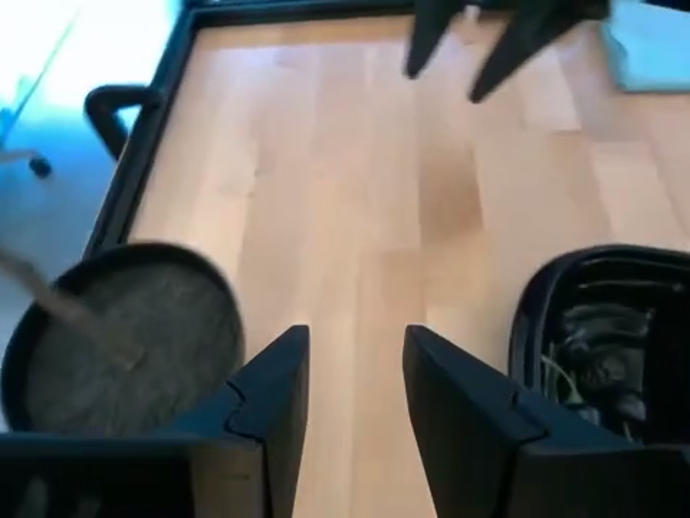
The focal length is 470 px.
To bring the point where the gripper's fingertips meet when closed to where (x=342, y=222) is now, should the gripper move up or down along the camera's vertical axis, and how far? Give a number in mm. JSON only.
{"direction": "up", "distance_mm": 49}

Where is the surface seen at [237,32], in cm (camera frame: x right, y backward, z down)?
(-12.3, -52.3, -25.8)

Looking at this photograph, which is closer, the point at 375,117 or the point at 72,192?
the point at 375,117

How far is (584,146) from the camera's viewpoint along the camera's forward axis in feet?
1.324

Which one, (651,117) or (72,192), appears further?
(72,192)

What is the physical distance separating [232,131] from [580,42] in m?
0.356

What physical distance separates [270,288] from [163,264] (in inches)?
3.88

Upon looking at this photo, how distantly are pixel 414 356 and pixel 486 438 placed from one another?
31 millimetres

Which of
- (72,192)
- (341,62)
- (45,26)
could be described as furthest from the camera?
(45,26)

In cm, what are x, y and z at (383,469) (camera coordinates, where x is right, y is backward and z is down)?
(2.2, -27.3, 12.4)

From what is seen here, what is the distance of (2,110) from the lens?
1.752 meters

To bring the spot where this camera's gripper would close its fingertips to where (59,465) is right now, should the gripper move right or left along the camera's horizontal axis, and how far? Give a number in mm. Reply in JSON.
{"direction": "left", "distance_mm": 24}

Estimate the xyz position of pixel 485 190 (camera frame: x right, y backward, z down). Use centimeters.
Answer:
(11.2, -38.2, -5.5)

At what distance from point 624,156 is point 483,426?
406mm

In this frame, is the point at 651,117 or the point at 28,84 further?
the point at 28,84

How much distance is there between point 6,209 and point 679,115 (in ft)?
5.880

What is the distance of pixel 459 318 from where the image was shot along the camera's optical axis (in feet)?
1.061

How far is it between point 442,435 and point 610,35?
0.503 m

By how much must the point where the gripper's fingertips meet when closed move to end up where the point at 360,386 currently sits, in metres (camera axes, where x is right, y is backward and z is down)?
(0.006, -0.190, 0.062)

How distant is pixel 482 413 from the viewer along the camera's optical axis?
66 mm

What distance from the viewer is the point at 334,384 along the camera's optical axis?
30.1 centimetres

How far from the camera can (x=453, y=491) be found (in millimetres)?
78

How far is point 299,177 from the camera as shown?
399 mm

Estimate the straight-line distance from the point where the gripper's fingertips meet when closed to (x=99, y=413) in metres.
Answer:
0.165

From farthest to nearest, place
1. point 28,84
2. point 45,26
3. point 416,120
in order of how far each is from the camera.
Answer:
point 45,26, point 28,84, point 416,120

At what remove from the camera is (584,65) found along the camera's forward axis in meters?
0.459

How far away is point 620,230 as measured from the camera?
1.167 ft
